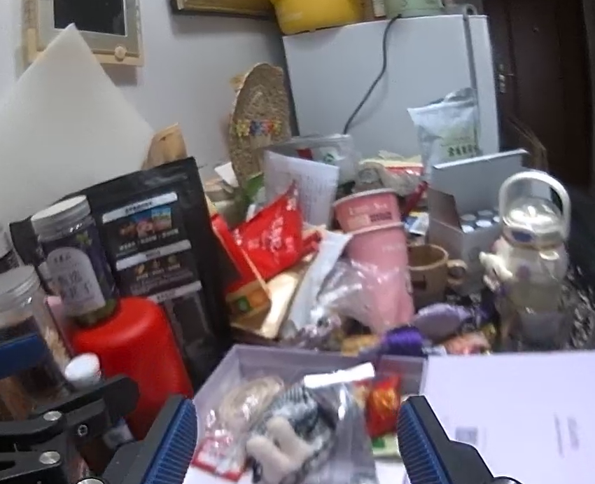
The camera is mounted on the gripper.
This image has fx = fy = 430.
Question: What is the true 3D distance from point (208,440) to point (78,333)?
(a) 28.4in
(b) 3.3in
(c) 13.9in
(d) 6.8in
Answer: (d) 6.8in

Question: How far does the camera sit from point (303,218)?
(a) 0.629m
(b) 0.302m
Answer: (a) 0.629m

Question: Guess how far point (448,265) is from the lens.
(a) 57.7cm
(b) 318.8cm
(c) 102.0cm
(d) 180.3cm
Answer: (a) 57.7cm

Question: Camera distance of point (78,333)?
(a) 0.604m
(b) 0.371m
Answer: (b) 0.371m

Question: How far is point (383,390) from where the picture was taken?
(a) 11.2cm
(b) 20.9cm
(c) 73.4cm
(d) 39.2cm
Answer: (d) 39.2cm

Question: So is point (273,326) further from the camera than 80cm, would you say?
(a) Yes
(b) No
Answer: (b) No

